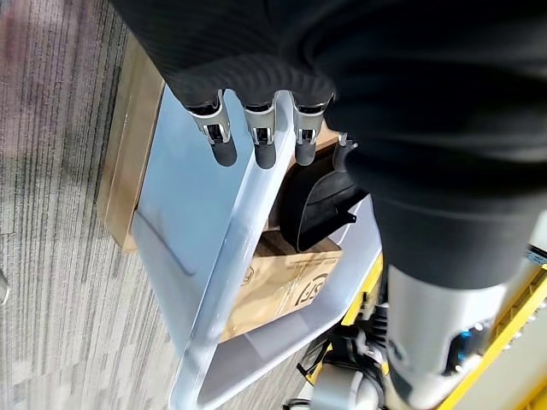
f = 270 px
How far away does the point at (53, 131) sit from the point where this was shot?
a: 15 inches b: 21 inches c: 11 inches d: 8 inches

b

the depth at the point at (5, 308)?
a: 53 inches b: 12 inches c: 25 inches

c

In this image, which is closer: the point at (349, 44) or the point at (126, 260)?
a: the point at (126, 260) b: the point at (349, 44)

b

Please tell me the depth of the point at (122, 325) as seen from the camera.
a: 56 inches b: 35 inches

b

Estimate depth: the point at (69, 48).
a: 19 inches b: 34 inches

a

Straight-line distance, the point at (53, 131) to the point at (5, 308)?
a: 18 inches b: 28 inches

a

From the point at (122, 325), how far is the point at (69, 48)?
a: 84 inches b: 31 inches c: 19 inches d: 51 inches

b

